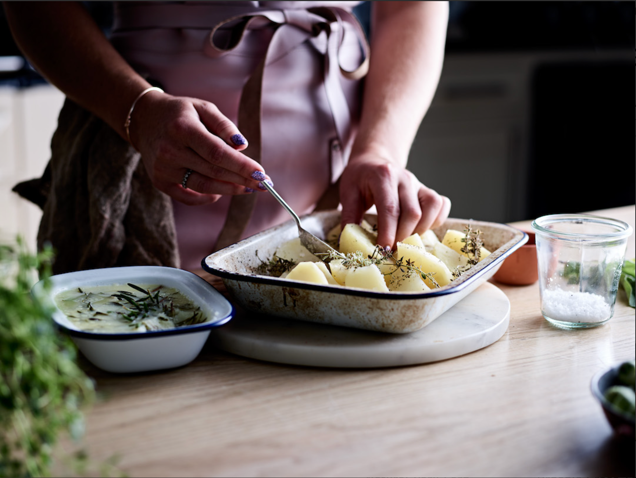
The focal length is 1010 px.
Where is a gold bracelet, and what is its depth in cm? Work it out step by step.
Pixel: (133, 107)
Endpoints: (126, 136), (150, 86)
Size in pixels = sqrt((150 - 126)^2 + (136 - 86)^2) = 55 px
Physical size: about 5.6 cm
Distance from the camera = focal length * physical size / size in pixels = 1010 * 5.6 / 55 = 102.8 cm
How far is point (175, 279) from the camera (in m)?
0.89
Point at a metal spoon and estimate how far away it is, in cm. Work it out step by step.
Pixel: (302, 233)
Endpoints: (263, 181), (325, 257)
Size in pixels = sqrt((325 - 263)^2 + (257 - 181)^2) = 98 px
Physical size: about 9.7 cm
Distance from the camera = focal length * physical size / size in pixels = 1010 * 9.7 / 98 = 100.0 cm
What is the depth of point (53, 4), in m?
1.08
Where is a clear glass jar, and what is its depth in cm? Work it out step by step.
Pixel: (579, 267)
Endpoints: (575, 327), (583, 215)
Size in pixels = sqrt((583 - 575)^2 + (327 - 215)^2) = 112 px
Physical size: about 10.0 cm
Distance from the camera = focal length * physical size / size in pixels = 1010 * 10.0 / 112 = 90.2 cm
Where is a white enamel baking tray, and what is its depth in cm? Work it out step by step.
Pixel: (348, 299)
Endpoints: (203, 268), (526, 241)
Size in pixels = sqrt((526 - 203)^2 + (268 - 241)^2) = 324 px
Physical size: about 27.6 cm
Distance from the camera = focal length * physical size / size in pixels = 1010 * 27.6 / 324 = 86.0 cm
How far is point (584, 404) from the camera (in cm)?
77.6
